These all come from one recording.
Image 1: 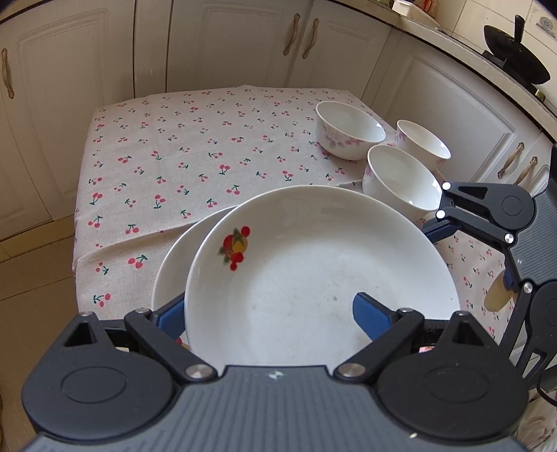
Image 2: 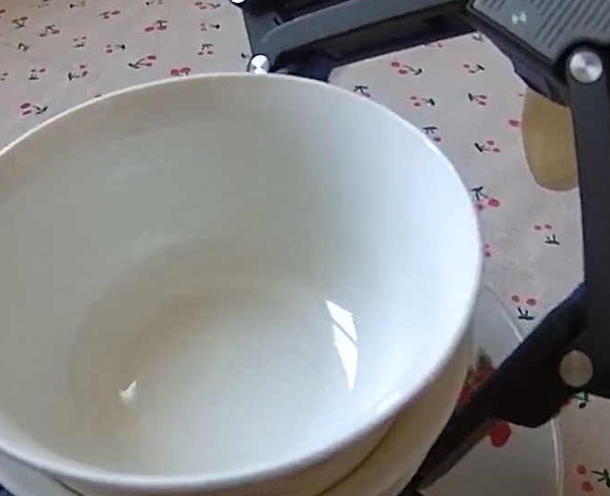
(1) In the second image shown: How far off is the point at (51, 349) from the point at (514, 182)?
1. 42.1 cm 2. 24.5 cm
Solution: 2
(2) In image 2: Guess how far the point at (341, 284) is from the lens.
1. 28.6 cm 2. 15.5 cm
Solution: 2
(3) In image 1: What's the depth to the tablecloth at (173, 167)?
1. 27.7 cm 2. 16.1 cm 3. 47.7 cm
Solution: 1
